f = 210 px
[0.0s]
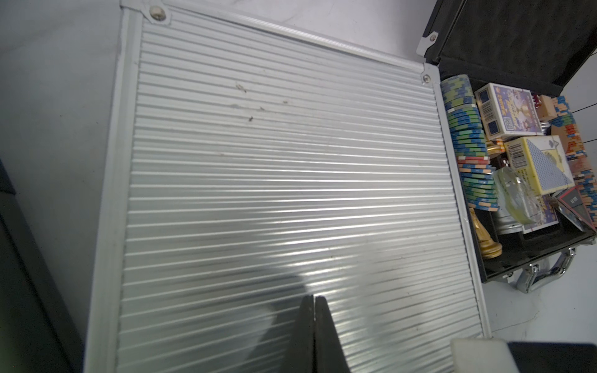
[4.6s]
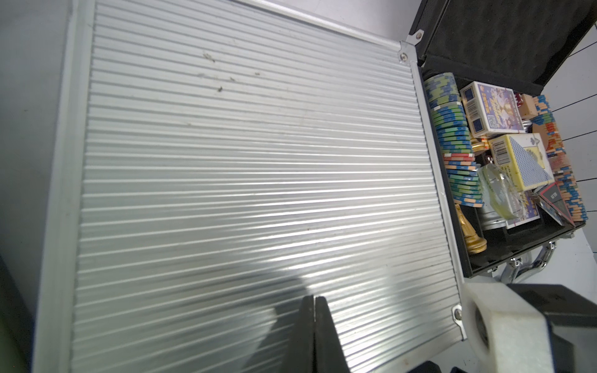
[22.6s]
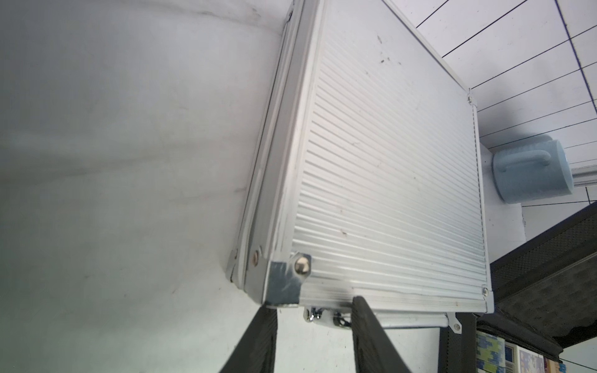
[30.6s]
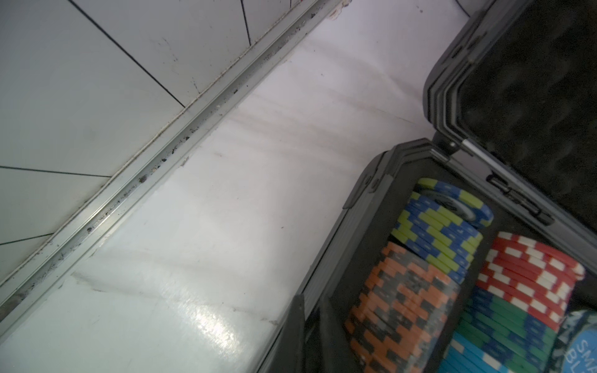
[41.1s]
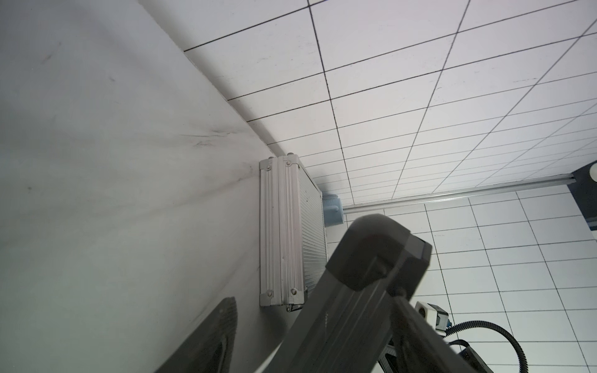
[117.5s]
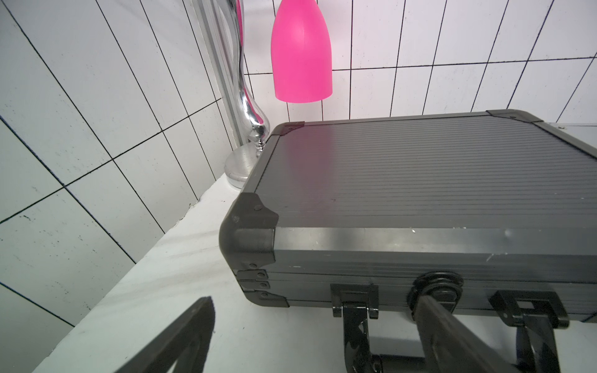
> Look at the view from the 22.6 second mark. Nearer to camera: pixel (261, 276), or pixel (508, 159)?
Pixel (261, 276)
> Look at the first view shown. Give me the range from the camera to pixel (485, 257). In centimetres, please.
About 18.1 centimeters
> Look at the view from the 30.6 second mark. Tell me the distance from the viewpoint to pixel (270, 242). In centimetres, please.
About 14.1 centimeters
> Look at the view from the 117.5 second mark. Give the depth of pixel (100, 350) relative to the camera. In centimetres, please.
About 18.2 centimeters
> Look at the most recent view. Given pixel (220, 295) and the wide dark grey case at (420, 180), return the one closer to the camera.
The wide dark grey case at (420, 180)
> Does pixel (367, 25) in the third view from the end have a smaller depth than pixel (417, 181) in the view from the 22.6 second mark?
No
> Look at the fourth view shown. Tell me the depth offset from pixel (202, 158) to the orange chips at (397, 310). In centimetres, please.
About -6.1 centimeters
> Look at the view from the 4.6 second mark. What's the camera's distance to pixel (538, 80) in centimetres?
About 32.1 centimeters
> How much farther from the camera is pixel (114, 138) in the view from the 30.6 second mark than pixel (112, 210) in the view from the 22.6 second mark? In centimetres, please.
4.0 centimeters
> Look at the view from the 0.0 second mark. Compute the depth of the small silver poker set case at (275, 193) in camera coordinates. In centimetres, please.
About 10.8 centimeters
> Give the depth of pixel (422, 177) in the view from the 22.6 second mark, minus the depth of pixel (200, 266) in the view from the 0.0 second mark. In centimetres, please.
5.0 centimeters
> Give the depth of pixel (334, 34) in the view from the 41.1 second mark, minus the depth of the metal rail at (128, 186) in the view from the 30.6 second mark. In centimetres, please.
9.3 centimeters
